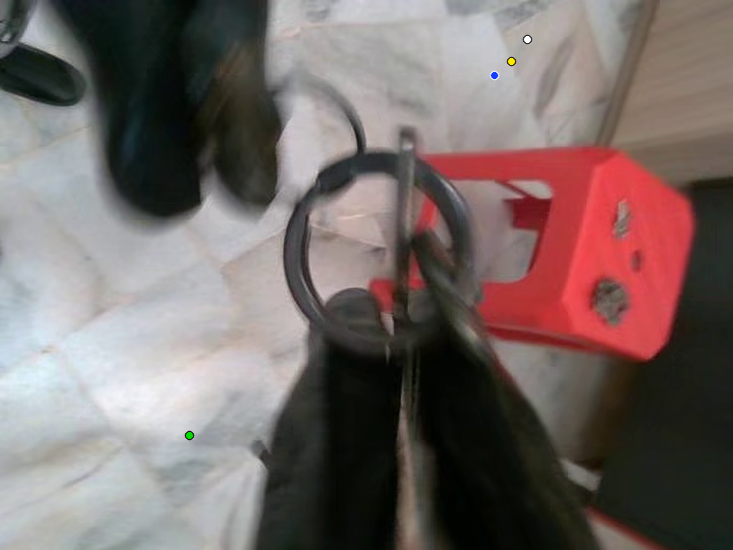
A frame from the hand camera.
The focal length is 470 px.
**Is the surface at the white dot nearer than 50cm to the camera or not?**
No

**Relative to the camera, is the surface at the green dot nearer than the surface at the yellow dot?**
Yes

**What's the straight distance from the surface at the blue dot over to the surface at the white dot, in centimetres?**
14.6

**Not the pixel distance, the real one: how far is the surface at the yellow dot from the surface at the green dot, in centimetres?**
106.8

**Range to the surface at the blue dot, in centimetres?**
108.4

